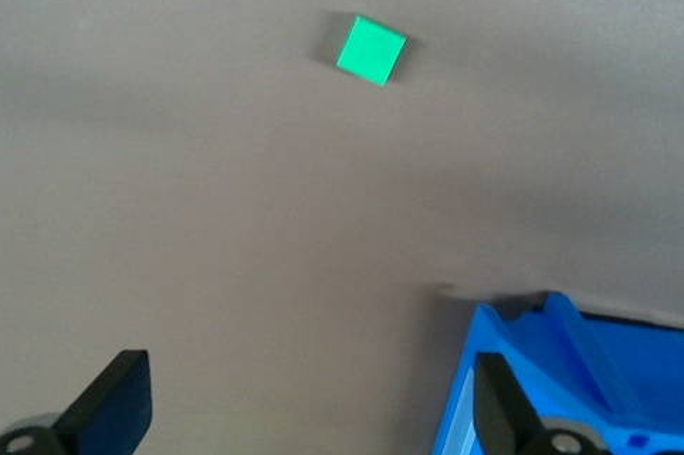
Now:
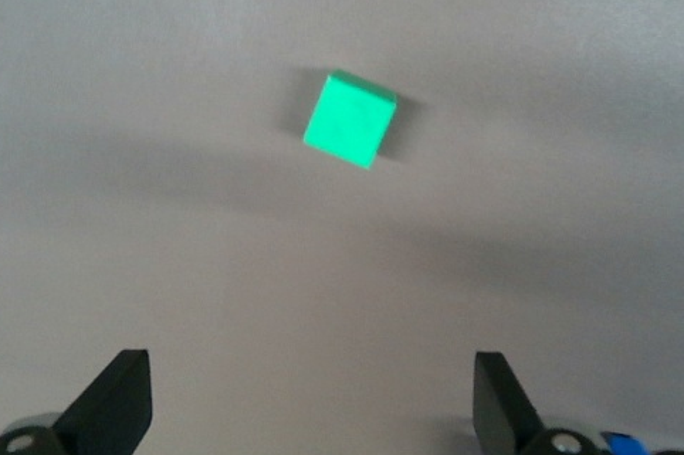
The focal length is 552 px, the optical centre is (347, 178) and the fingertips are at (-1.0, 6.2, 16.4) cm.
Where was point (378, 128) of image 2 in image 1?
[391, 57]
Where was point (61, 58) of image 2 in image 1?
out of view
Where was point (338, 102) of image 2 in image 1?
[364, 36]
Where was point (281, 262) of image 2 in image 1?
[309, 160]
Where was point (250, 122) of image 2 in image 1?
[290, 50]
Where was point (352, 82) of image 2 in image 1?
[374, 22]
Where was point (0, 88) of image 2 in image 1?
[86, 20]
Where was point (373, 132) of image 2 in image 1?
[388, 59]
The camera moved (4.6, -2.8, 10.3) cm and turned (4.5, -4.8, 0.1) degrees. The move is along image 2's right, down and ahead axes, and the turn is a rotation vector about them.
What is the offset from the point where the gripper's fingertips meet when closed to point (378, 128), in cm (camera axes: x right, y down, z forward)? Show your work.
In image 1: (391, 57)
Lens distortion: small
Corrected for the turn = (391, 57) rotated by (-4.5, 4.8, -0.1) degrees = (437, 101)
Disparity in x = 437 − 378 = 59 px
Pixels from centre = 437 − 347 = 90 px
Depth = (focal length × move right − pixels from centre × move ahead) ÷ disparity = (552 × 4.6 − 90 × 10.3) ÷ 59 = (2539.2 − 927) ÷ 59 = 1612.2 ÷ 59 = 27.3 cm
Right of the camera = (x − centre x) × depth ÷ focal length = (378 − 347) × 27.3 ÷ 552 = 1.5 cm
Down from the camera = (y − centre y) × depth ÷ focal length = (128 − 178) × 27.3 ÷ 552 = -2.5 cm
From the fingertips = (right, down, depth) − fingertips = (1.5, -2.5, 27.3) − (-1.0, 6.2, 16.4) = (2.5, -8.7, 10.9) cm
Between the fingers? no
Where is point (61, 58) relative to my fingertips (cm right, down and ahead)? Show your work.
In image 1: out of view, so can't triangulate
Depth by eye ≈ 30.7 cm
Right of the camera ≈ -16.0 cm
Down from the camera ≈ -6.8 cm
From the fingertips = (right, down, depth) − fingertips = (-16.0, -6.8, 30.7) − (-1.0, 6.2, 16.4) = (-15.0, -13.0, 14.3) cm
Between the fingers? no
